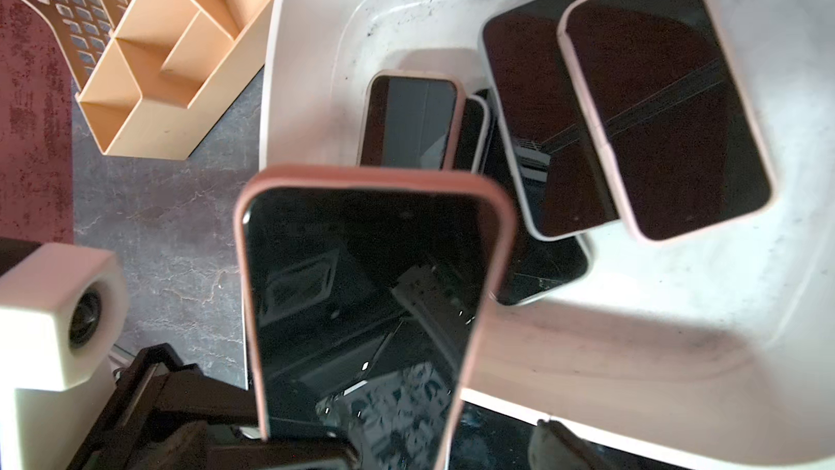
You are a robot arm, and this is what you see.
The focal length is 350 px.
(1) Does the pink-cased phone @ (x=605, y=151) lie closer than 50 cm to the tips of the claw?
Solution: yep
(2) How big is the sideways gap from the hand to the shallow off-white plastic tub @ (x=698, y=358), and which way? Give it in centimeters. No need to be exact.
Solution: 21 cm to the right
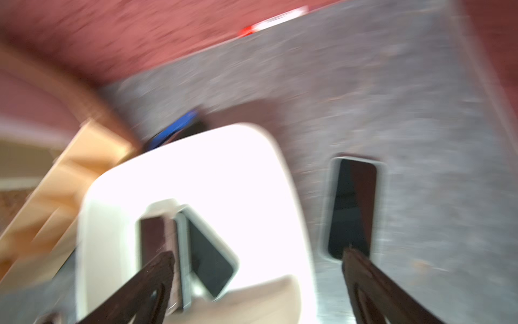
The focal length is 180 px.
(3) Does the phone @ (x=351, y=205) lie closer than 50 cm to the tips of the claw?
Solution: yep
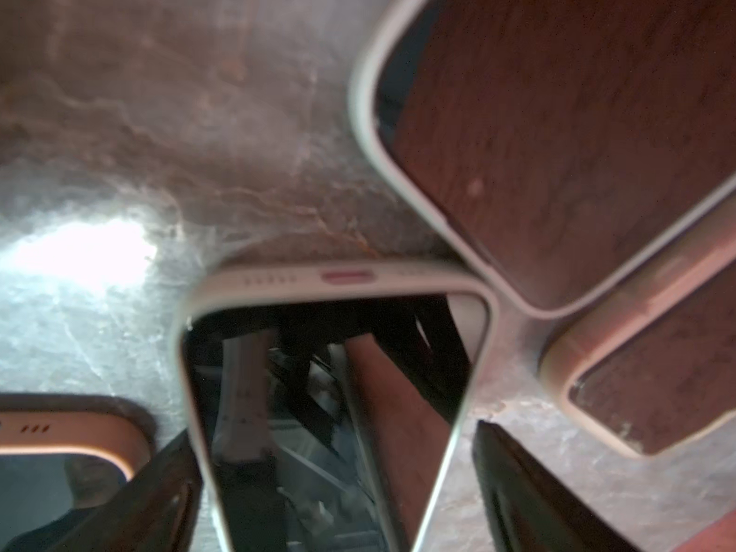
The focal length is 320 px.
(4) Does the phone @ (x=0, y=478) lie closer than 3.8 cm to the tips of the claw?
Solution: nope
